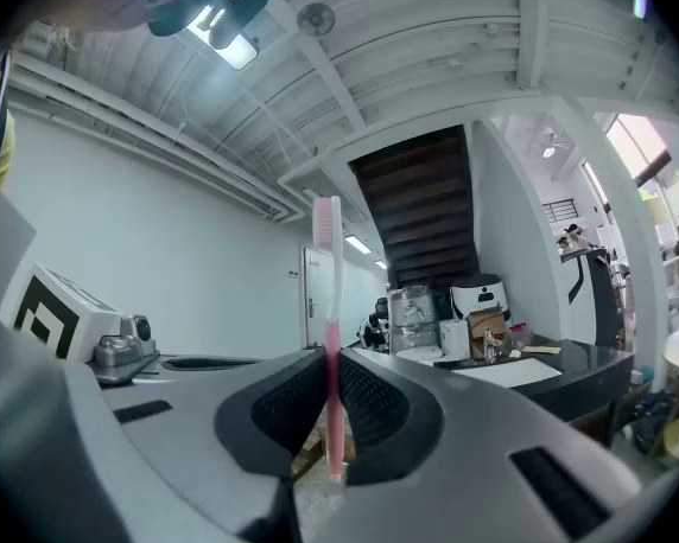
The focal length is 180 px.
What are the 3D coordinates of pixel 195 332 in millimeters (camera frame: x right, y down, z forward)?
(-1433, 621, 1443)

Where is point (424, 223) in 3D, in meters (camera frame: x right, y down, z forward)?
(1.173, -0.658, 2.303)

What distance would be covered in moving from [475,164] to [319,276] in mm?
2965

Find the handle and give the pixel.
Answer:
(331, 324)

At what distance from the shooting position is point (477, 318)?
1364mm

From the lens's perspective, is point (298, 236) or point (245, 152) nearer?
point (245, 152)

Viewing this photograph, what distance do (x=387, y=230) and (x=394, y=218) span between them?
0.680 ft

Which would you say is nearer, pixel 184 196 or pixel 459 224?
pixel 184 196

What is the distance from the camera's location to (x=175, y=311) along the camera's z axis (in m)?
1.31

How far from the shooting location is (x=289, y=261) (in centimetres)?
279.1

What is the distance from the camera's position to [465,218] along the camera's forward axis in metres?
2.08

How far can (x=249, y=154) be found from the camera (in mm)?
1702

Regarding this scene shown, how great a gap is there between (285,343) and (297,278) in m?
1.05

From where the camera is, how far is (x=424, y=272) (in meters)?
2.92

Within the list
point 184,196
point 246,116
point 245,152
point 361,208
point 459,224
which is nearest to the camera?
point 246,116

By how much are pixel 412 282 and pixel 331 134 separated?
256.7cm

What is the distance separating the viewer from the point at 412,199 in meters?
2.03

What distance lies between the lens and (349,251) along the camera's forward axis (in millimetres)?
4647
